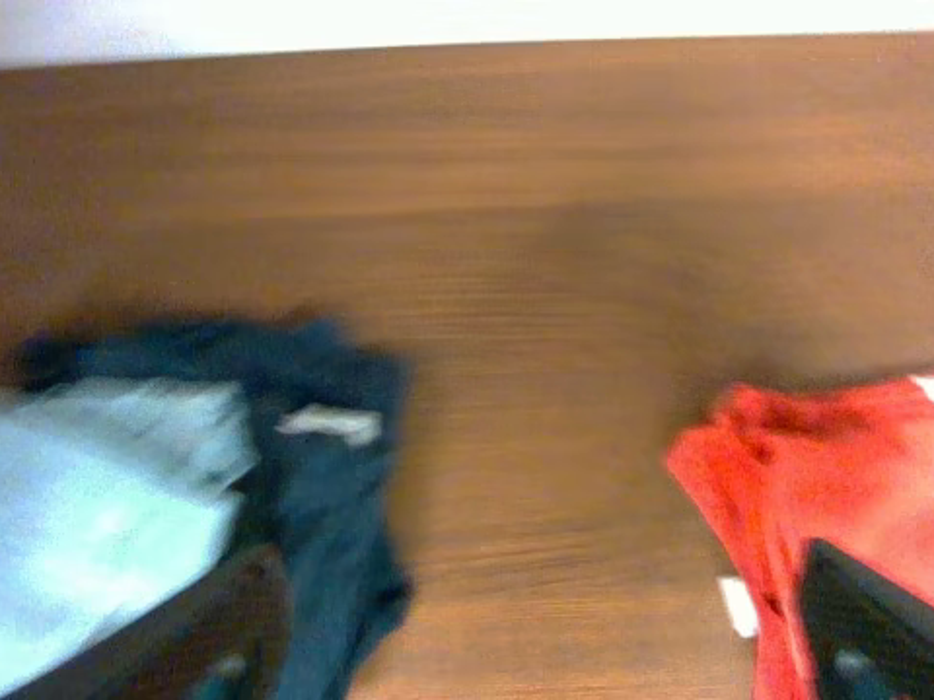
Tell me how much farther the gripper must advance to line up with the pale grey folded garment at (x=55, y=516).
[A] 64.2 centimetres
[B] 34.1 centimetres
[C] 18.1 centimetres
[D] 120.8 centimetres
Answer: C
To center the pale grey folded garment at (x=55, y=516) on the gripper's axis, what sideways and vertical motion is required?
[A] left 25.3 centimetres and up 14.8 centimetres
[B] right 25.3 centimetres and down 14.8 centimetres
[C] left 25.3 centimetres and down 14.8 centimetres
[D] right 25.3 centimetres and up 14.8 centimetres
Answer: C
